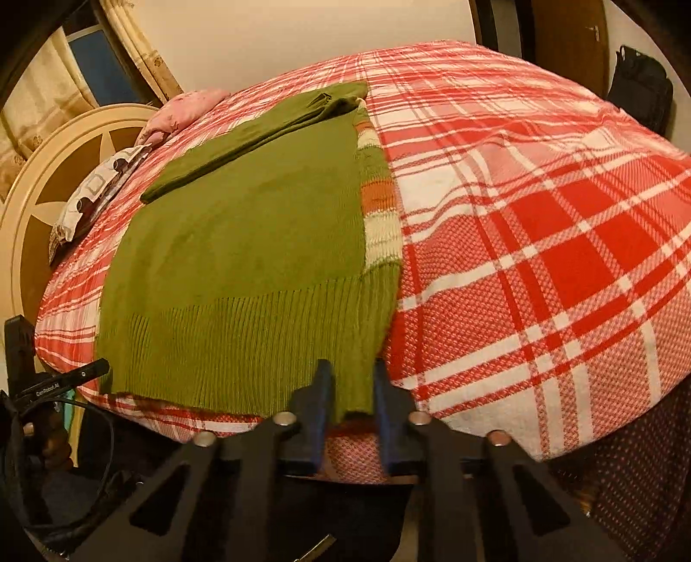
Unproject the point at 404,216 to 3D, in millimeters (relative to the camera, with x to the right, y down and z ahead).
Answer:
(35, -50, 157)

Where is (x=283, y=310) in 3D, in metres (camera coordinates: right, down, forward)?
(-0.037, 0.007, 0.149)

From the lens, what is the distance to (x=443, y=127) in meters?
0.21

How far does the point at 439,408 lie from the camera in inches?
3.83

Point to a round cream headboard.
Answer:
(39, 182)

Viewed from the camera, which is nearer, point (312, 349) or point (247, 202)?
point (312, 349)

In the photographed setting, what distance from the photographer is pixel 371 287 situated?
134 mm

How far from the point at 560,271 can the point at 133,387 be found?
303 mm

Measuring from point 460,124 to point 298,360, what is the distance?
10.18 inches

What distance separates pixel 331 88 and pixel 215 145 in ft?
0.74

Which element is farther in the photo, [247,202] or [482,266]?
[247,202]

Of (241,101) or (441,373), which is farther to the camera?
(241,101)

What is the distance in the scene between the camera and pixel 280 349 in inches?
5.41

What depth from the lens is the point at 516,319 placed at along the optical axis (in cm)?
9.7

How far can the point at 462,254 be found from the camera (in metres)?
0.12

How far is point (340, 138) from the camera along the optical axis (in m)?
0.23

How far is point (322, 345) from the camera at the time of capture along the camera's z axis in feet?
0.43

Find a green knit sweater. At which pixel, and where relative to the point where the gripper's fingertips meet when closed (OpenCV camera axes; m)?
(242, 260), offset (-0.077, -0.064, 0.052)

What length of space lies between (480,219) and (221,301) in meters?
0.17
